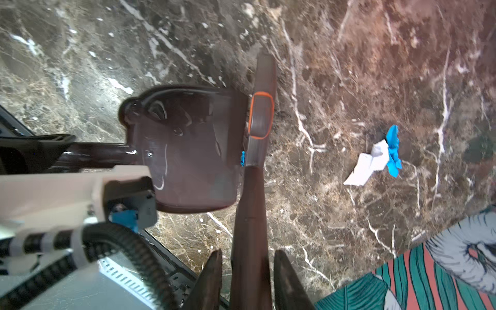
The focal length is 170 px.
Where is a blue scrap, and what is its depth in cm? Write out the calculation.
Location: (391, 137)
Edges: (390, 127), (395, 177)
Span in pixels = sqrt((395 - 390)^2 + (177 - 127)^2) = 50 px
True span ≈ 8.7 cm
Depth = focal length * true span / span in pixels = 170 * 8.7 / 50 = 29.6 cm
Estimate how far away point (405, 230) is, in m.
0.419
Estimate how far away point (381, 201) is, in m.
0.374
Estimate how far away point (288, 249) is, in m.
0.389
